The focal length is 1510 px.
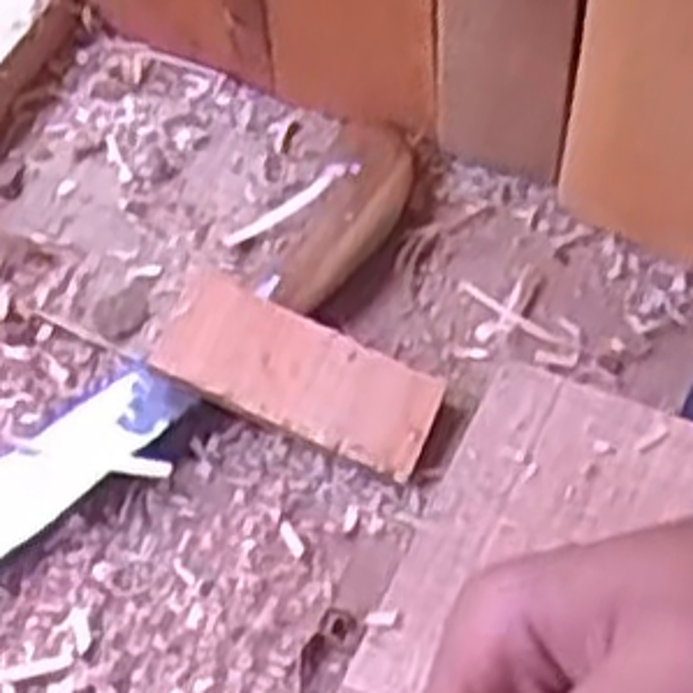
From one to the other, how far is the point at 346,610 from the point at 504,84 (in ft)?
0.728

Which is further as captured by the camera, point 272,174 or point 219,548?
point 272,174

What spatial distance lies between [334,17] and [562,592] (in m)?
0.399

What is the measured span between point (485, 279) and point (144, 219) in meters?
0.163

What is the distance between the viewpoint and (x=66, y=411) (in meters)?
0.668

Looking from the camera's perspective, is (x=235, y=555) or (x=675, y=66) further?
(x=235, y=555)

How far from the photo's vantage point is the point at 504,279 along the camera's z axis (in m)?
0.673

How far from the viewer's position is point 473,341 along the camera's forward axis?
65.9 centimetres

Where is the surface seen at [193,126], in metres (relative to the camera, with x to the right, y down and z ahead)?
(-0.074, -0.107, 0.728)

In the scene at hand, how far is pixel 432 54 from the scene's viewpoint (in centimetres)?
64.1

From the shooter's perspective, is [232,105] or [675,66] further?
[232,105]

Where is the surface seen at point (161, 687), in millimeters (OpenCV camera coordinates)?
(-73, 133, 614)

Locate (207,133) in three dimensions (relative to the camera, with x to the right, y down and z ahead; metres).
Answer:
(-0.067, -0.103, 0.724)

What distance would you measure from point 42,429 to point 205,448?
71 mm

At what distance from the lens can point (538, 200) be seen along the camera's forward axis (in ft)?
2.258

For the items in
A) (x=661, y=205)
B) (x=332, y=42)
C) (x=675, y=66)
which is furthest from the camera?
(x=332, y=42)

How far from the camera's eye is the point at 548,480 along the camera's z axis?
0.455 metres

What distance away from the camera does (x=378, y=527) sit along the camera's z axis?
634 mm

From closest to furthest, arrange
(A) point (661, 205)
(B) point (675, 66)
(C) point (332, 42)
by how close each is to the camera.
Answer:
(B) point (675, 66) → (A) point (661, 205) → (C) point (332, 42)

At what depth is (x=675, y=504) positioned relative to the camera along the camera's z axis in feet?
1.445

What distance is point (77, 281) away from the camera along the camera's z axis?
69.2 cm

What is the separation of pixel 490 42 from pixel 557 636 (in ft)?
1.148
